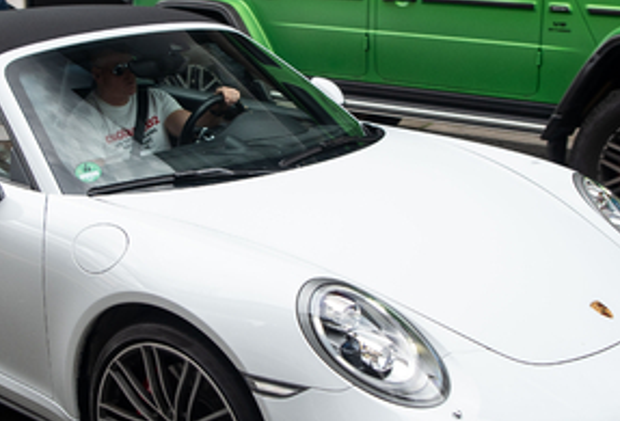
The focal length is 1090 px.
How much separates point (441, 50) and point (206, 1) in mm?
1715

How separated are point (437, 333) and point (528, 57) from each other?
12.7 feet

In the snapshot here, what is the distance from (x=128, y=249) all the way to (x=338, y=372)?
0.73 metres

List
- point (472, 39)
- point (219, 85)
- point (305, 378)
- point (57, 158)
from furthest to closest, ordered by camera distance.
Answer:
point (472, 39)
point (219, 85)
point (57, 158)
point (305, 378)

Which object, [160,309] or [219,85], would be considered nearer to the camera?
[160,309]

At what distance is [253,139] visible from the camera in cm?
371

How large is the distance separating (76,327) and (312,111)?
4.58 feet

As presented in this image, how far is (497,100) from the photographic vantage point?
6.41m

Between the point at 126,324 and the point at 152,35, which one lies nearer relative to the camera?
the point at 126,324

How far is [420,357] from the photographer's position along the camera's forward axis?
261 cm

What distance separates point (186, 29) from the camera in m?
4.06

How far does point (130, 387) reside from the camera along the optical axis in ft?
9.64

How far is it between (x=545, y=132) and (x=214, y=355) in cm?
378

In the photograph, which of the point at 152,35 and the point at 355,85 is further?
the point at 355,85

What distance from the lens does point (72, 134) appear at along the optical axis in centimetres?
343

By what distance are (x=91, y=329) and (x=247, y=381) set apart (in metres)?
0.60

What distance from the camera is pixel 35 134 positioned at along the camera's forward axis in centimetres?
338

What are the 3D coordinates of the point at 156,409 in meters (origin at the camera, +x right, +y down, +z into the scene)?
(-0.40, 0.52, 2.89)

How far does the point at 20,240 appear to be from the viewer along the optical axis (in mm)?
3191

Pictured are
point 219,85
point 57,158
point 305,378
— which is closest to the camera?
point 305,378

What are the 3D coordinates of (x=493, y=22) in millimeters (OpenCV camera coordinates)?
(1068, -1094, 6313)

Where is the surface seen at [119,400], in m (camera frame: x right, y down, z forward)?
(-0.52, 0.52, 3.00)

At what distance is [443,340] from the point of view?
105 inches
